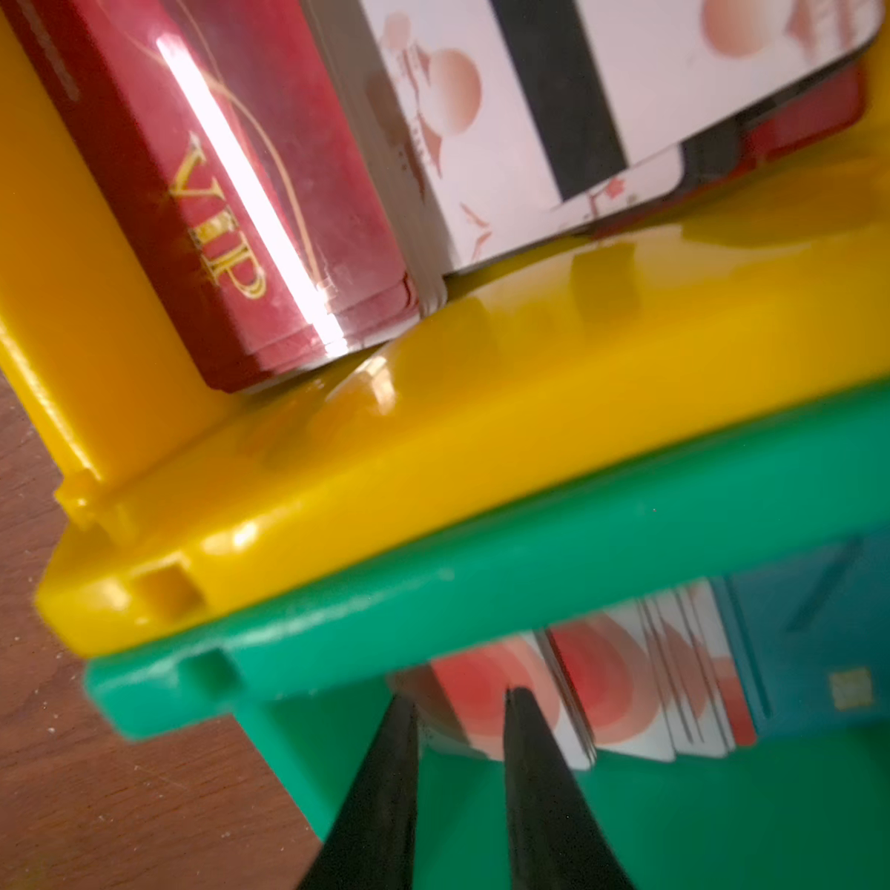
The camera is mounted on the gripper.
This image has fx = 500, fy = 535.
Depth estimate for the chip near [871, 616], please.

The camera is separated from the chip near [871, 616] by 10.7 centimeters.

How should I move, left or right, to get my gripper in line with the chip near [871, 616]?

Relative to the end effector, the chip near [871, 616] falls on the right.

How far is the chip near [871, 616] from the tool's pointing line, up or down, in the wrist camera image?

In the gripper's own frame, the chip near [871, 616]'s up/down displacement from the approach line is 0.9 centimeters up.

